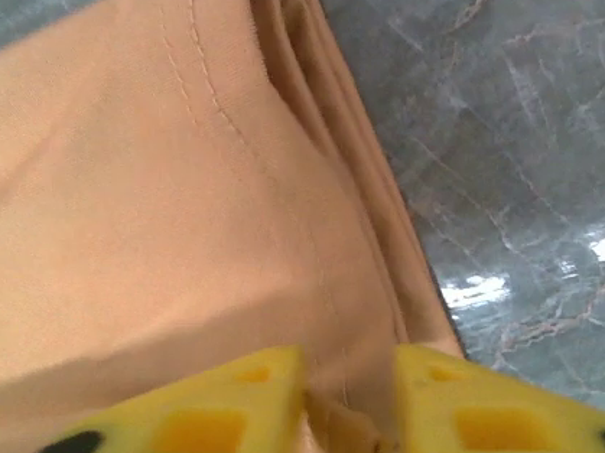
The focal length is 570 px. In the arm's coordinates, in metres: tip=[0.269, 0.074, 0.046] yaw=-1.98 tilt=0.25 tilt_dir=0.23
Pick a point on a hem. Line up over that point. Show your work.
Hem: at (350, 430)
Where the gripper would land: (362, 321)
Gap right in the image ≈ -0.001 m
Gap up in the image ≈ -0.016 m
Image right, in the arm's axes = (cos(yaw), sin(yaw)) = (cos(-1.98), sin(-1.98)) = (-0.398, -0.917)
Image up, in the arm's axes = (-sin(yaw), cos(yaw)) = (0.917, -0.398)
Move = gap right × image right + gap up × image up = -0.001 × (-0.398, -0.917) + (-0.016) × (0.917, -0.398) = (-0.014, 0.007) m
Target = tip + move = (0.269, 0.074) + (-0.014, 0.007) = (0.255, 0.081) m
Length of the move = √((-0.014)² + 0.007²) = 0.016 m
Lined up already (within 0.02 m)? 0.016 < 0.02, so yes
